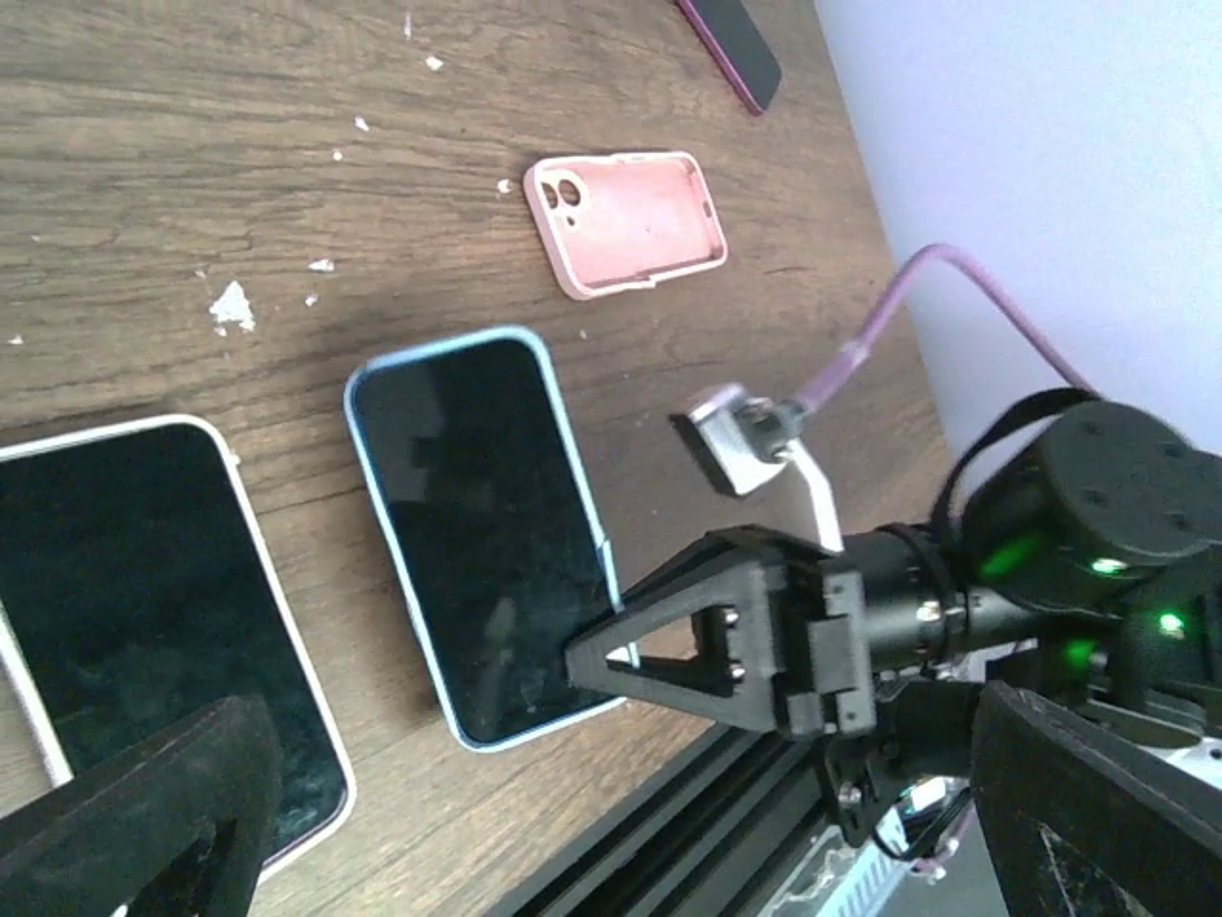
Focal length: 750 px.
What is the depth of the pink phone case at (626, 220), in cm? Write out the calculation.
Real size ≈ 8.0 cm
Opposite edges: (606, 158), (648, 287)
Size in the image = √((648 - 606)² + (287 - 158)²) = 136 px
Distance = focal length · real size / size in the image = 750 · 8.0 / 136 = 44.1 cm
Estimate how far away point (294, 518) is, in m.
0.278
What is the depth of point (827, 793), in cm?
46.2
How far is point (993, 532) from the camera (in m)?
0.264
